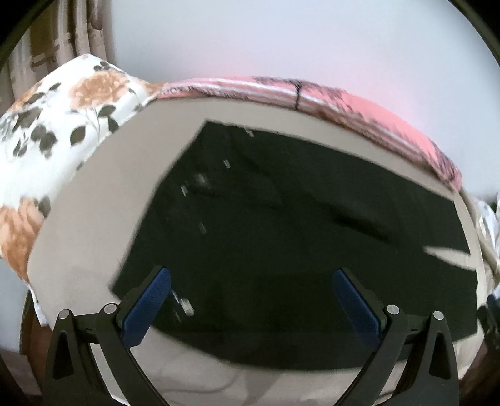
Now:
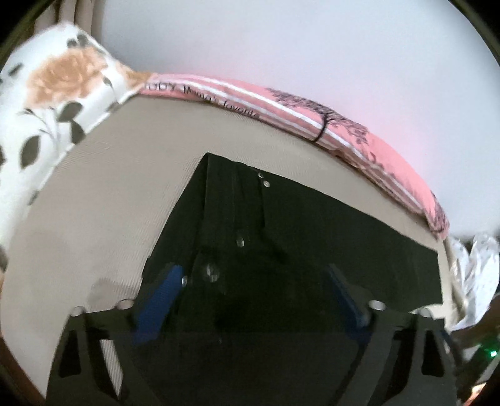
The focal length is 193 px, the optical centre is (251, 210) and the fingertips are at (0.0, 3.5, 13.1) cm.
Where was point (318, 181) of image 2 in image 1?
[301, 133]
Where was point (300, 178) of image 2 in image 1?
[284, 131]
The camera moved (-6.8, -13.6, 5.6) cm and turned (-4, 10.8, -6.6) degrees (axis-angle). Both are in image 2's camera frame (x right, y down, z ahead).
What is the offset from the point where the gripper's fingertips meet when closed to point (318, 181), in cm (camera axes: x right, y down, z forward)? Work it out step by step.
Same point in image 1: (301, 133)
Lens distortion: too large to triangulate
Depth by eye: about 33.4 cm
Right of the camera: about 12.4 cm
Down from the camera: about -5.3 cm
Offset = (right, down, depth) - fingertips = (12.4, -5.3, 33.4) - (0.0, 3.5, 13.1) = (12.4, -8.8, 20.3) cm
Between the fingers? no
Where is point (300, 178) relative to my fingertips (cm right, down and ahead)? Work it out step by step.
Same point in image 1: (284, 131)
Lens distortion: too large to triangulate
Depth by eye: about 32.1 cm
Right of the camera: about 8.6 cm
Down from the camera: about -5.6 cm
Offset = (right, down, depth) - fingertips = (8.6, -5.6, 32.1) - (0.0, 3.5, 13.1) = (8.6, -9.1, 19.0) cm
Between the fingers? no
